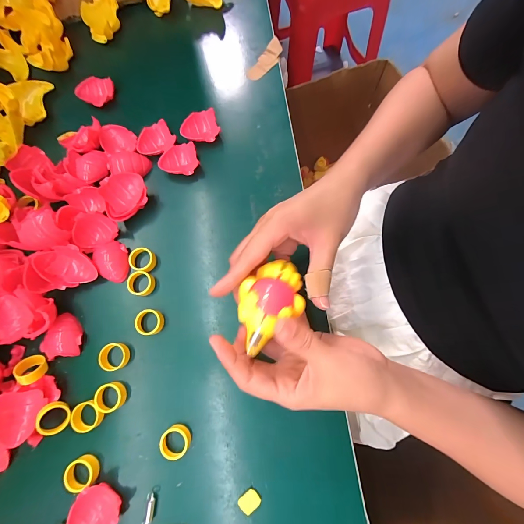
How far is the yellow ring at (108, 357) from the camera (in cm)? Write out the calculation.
Endpoints: (97, 357), (130, 357)
True size ≈ 3.3 cm
Size in pixels = 130 − 97 = 33 px
Focal length ≈ 270 px
Depth = focal length × true size / size in pixels = 270 × 3.3 / 33 = 27.0 cm
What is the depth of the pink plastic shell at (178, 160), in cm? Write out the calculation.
Endpoints: (157, 162), (199, 162)
True size ≈ 4.8 cm
Size in pixels = 199 − 157 = 42 px
Depth = focal length × true size / size in pixels = 270 × 4.8 / 42 = 30.9 cm
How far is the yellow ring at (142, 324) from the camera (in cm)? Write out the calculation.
Endpoints: (134, 322), (165, 322)
True size ≈ 3.1 cm
Size in pixels = 165 − 134 = 31 px
Depth = focal length × true size / size in pixels = 270 × 3.1 / 31 = 27.0 cm
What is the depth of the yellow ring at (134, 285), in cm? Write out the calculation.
Endpoints: (126, 283), (156, 283)
True size ≈ 3.1 cm
Size in pixels = 156 − 126 = 30 px
Depth = focal length × true size / size in pixels = 270 × 3.1 / 30 = 27.9 cm
